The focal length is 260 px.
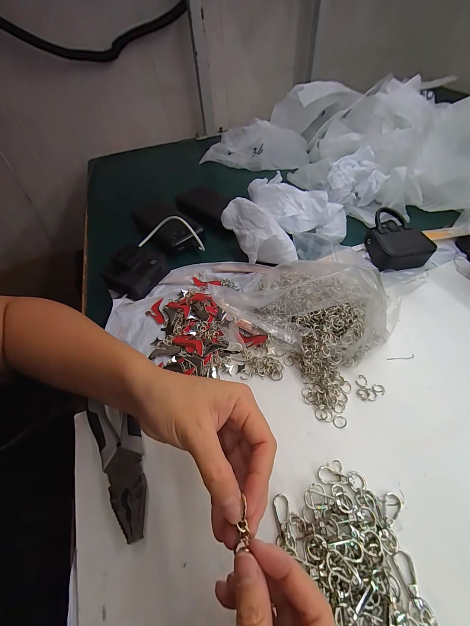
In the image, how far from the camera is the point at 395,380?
281mm

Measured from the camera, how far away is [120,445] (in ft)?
0.806

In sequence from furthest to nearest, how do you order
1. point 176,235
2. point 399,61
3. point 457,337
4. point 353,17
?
1. point 399,61
2. point 353,17
3. point 176,235
4. point 457,337

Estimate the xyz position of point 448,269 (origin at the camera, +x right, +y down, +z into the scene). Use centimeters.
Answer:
(31.3, -6.4, 37.5)

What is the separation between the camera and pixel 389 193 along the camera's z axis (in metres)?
0.439

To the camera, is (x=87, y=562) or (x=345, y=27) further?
(x=345, y=27)

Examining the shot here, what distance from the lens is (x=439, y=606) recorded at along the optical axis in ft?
0.588

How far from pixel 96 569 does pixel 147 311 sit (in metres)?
0.265

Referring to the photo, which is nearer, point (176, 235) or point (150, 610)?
point (150, 610)

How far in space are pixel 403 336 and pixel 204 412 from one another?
0.862 ft

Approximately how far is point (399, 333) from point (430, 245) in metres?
0.154

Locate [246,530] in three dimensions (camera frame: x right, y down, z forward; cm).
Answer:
(0.7, 13.3, 15.6)

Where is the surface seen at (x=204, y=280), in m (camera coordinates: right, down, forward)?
(-0.048, -0.051, 0.398)

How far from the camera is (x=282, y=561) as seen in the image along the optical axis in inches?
5.63

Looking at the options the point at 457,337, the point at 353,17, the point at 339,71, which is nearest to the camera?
the point at 457,337

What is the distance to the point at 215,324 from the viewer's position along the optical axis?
33.8 cm

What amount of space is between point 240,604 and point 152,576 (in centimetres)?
10.9

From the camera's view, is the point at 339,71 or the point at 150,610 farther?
the point at 339,71

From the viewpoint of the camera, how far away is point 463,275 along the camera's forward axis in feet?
1.208

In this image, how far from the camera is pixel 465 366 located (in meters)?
0.286

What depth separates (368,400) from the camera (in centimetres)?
26.9

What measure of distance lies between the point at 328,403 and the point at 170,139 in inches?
34.38

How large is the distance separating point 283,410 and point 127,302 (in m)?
0.261
